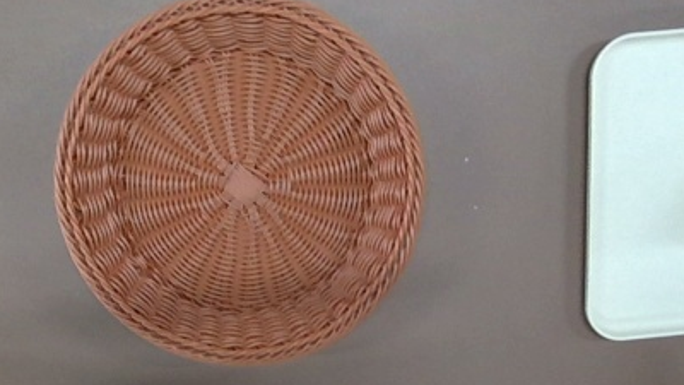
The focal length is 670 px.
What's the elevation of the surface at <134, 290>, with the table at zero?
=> Approx. 3.3cm.
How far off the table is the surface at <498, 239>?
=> Approx. 0.0cm.
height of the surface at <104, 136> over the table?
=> Approx. 2.8cm.
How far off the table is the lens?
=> Approx. 58.8cm.
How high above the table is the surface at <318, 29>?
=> Approx. 5.6cm.
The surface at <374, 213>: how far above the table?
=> Approx. 2.3cm.
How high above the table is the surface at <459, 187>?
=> Approx. 0.0cm.
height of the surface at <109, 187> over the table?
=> Approx. 1.7cm.
